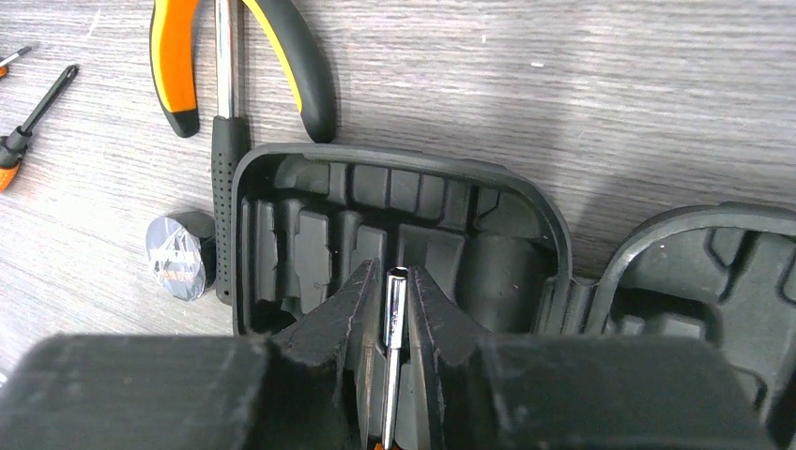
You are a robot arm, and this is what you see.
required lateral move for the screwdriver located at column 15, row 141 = Left
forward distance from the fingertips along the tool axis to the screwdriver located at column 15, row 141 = 0.15 m
